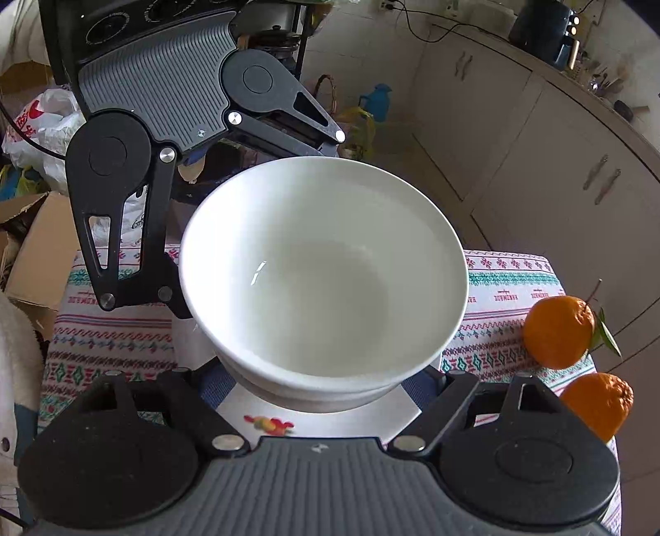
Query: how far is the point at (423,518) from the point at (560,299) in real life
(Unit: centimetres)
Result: 29.6 cm
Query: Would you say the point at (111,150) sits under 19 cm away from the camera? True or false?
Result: true
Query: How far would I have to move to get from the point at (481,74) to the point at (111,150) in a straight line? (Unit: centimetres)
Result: 139.4 cm
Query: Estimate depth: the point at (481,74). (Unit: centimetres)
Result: 93.2 cm
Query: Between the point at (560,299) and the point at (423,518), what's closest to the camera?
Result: the point at (423,518)
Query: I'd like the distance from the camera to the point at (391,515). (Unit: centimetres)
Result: 3.7 cm
